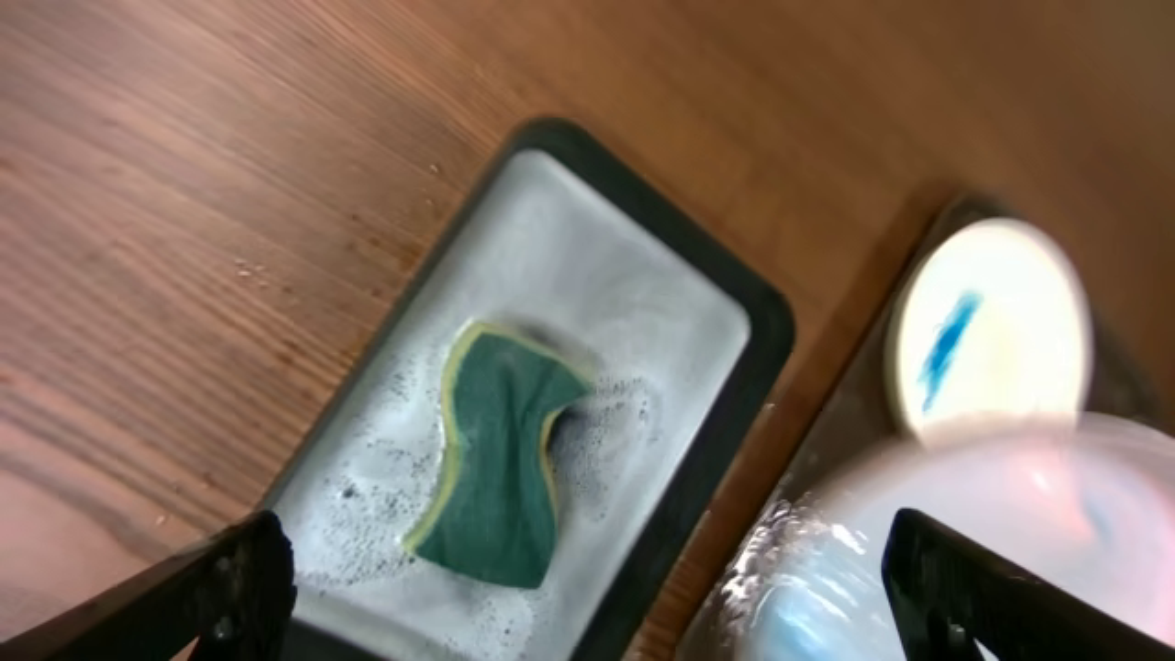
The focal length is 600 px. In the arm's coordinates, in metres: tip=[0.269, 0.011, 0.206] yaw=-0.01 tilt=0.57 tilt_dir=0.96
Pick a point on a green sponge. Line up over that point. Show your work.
Green sponge: at (483, 533)
Where the gripper would land: (444, 405)
Error right in the image ≈ 0.018 m
Error up in the image ≈ -0.061 m
Image right, in the arm's axes = (cos(yaw), sin(yaw)) = (cos(-0.01), sin(-0.01)) = (1.000, -0.010)
Image up, in the arm's axes = (-sin(yaw), cos(yaw)) = (0.010, 1.000)
Move = error right × image right + error up × image up = 0.018 × (1.000, -0.010) + (-0.061) × (0.010, 1.000) = (0.017, -0.061) m
New position = tip + move = (0.269, 0.011) + (0.017, -0.061) = (0.286, -0.050) m
Length of the move = √(0.017² + (-0.061)²) = 0.063 m
Already lined up (within 0.02 m)? 0.063 ≥ 0.02, so no
